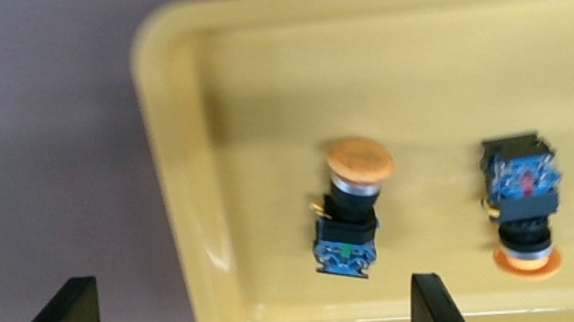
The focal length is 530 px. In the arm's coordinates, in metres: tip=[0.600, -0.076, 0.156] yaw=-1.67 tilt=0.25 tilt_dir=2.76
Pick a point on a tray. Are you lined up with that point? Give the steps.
Tray: at (179, 171)
Where the gripper would land: (287, 99)
Gap right in the image: about -0.062 m
Gap up in the image: about -0.036 m
Image right, in the arm's axes = (cos(yaw), sin(yaw)) = (cos(-1.67), sin(-1.67)) = (-0.099, -0.995)
Image up, in the arm's axes = (-sin(yaw), cos(yaw)) = (0.995, -0.099)
Move = gap right * image right + gap up * image up = -0.062 * (-0.099, -0.995) + (-0.036) * (0.995, -0.099) = (-0.030, 0.065) m
Goal = tip + move = (0.600, -0.076) + (-0.030, 0.065) = (0.570, -0.011) m
Length of the move = sqrt((-0.030)^2 + 0.065^2) = 0.072 m
Lined up (within 0.02 m)? 0.072 >= 0.02, so no
